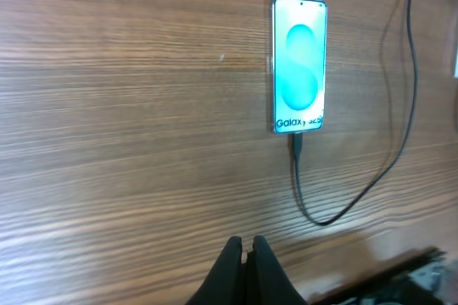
Operator: Gripper-to-phone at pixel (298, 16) alignment offset, please.
Robot: right: 5.3 cm; up: 7.5 cm
